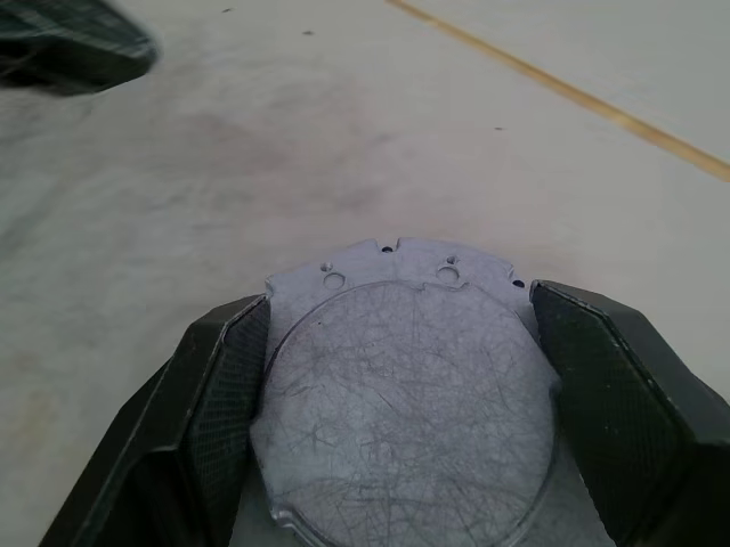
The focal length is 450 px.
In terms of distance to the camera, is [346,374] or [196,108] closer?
[346,374]

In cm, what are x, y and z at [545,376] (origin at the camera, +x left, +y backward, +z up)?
(-3.6, -8.6, -2.0)

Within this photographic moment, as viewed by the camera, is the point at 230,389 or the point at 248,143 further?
the point at 248,143

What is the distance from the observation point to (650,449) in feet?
0.200

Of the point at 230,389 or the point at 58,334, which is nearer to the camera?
the point at 230,389

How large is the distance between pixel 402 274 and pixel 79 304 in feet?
0.279

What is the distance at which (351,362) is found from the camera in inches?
3.50

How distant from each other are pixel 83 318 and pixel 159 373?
0.061 m

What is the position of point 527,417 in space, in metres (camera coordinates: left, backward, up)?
(-0.030, -0.081, -0.026)

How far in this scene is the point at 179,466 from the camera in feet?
0.192

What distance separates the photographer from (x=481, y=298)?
98 mm

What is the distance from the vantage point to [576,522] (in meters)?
0.073

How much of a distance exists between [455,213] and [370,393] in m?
0.073

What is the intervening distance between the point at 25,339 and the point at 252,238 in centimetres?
6.2

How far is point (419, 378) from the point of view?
86 mm

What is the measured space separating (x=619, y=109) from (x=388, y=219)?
0.346ft

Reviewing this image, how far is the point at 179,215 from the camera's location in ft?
0.458

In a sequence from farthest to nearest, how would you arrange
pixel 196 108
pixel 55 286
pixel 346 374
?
pixel 196 108 → pixel 55 286 → pixel 346 374

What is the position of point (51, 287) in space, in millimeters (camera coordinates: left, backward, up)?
(84, -121, -4)

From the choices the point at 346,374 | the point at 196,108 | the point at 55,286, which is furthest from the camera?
the point at 196,108

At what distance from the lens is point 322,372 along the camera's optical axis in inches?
3.46

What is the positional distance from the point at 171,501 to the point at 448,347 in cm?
5.5

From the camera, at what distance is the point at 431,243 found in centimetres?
11.0
